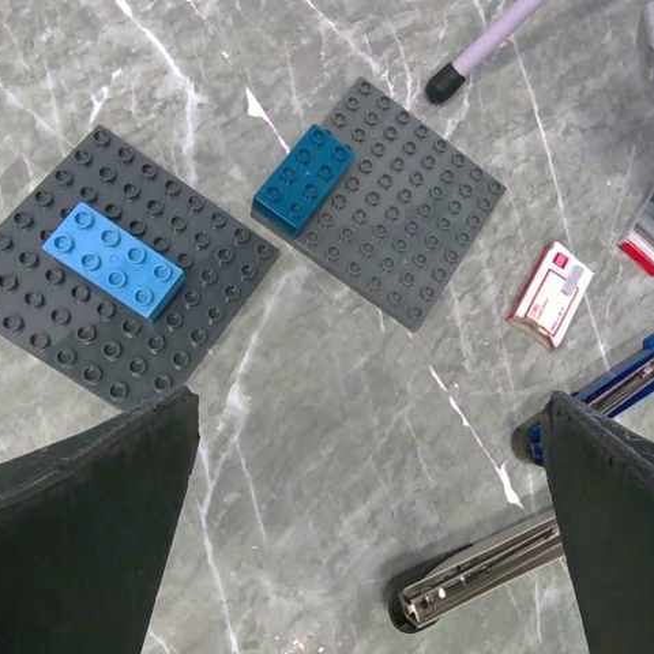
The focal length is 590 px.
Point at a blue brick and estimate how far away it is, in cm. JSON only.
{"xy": [90, 244], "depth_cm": 30.6}
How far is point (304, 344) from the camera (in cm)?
36.1
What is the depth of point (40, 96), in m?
0.344
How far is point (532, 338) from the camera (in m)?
0.409
